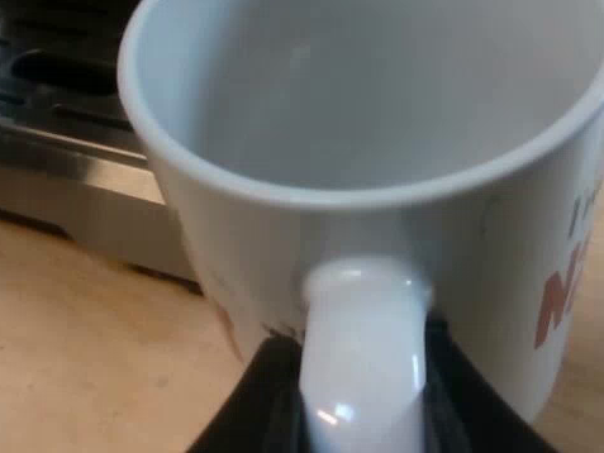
The spot at (526,180) and the white mug at (369,86) differ in depth, and the closer of them is the spot at (526,180).
The spot at (571,71) and the spot at (77,438) differ in depth, and the closer of them is the spot at (571,71).
The spot at (526,228) and the spot at (201,451) differ in depth, and the closer of them is the spot at (201,451).
The spot at (565,1) and the spot at (106,432) differ in depth, and the closer of them is the spot at (565,1).
The vector from the spot at (106,432) to the white mug at (369,86) has a length of 179 mm.
The straight-line distance between the spot at (526,180) and the spot at (526,228) is 12 mm.
